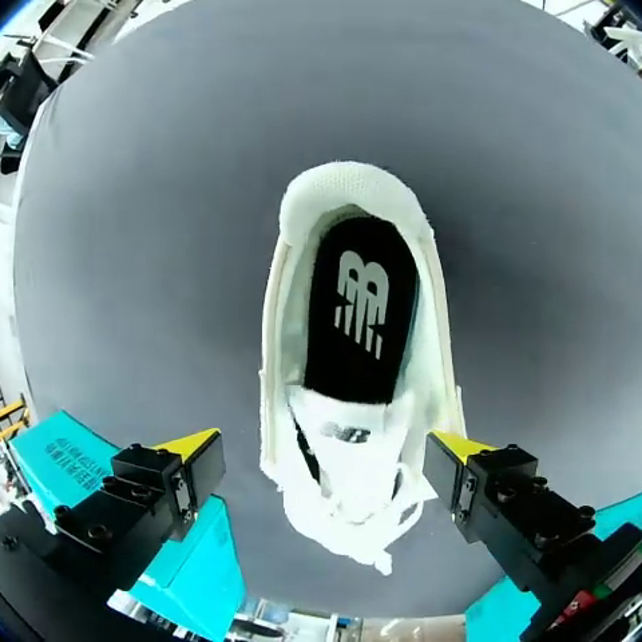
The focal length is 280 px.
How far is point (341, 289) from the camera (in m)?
0.158
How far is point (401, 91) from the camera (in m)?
0.155
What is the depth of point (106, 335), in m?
0.253
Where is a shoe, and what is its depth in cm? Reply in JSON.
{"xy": [359, 380], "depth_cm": 16.8}
